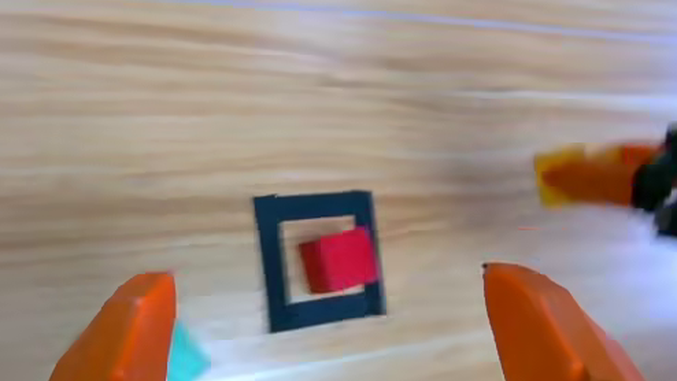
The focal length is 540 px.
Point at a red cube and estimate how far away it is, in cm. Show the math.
Pixel: (340, 262)
Edge pixels: (304, 271), (374, 252)
Span in the image = √((374 - 304)² + (271 - 252)²) = 73 px
Actual span ≈ 5.5 cm
Depth = focal length · actual span / span in the image = 540 · 5.5 / 73 = 40.7 cm
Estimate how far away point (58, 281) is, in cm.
35.4
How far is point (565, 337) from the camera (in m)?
0.106
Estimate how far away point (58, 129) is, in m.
0.363
